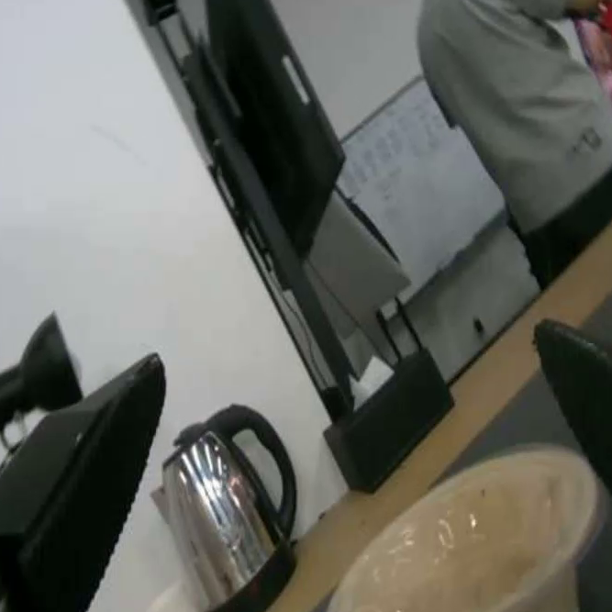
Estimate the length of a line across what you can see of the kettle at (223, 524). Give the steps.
Physical span ~ 20.0 cm
Opposite edges: (176, 545), (296, 492)
Apparent span = sqrt((296 - 176)**2 + (545 - 492)**2) = 131 px
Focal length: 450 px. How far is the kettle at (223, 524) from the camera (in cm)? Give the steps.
Distance = focal length * physical span / apparent span = 450 * 20.0 / 131 = 68.7 cm
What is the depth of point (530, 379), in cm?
64.8
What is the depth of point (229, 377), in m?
0.833
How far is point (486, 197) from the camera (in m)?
2.923
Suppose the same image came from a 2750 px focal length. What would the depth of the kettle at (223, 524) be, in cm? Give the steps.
Distance = focal length * physical span / apparent span = 2750 * 20.0 / 131 = 419.8 cm
